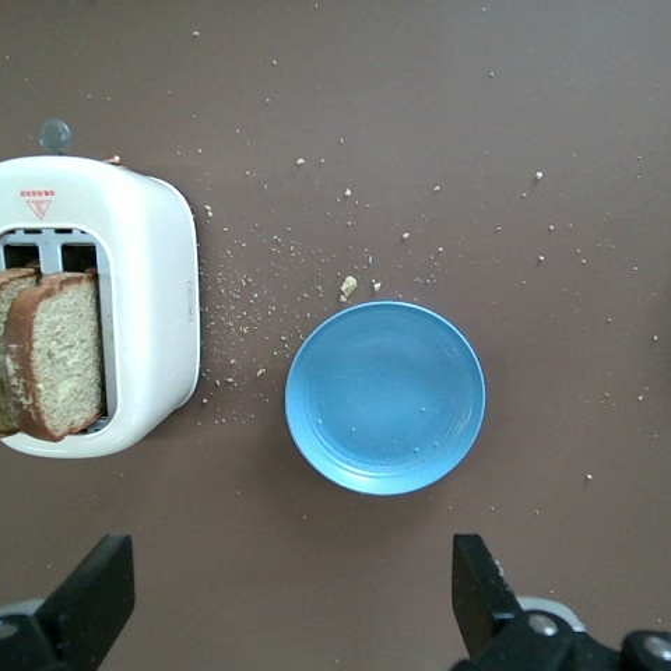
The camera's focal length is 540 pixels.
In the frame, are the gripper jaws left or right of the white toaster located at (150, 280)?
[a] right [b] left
a
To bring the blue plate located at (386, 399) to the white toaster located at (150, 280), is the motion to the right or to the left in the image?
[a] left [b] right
a
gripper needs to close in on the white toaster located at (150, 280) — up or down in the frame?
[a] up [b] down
a
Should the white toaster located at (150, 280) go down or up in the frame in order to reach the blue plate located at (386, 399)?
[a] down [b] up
a
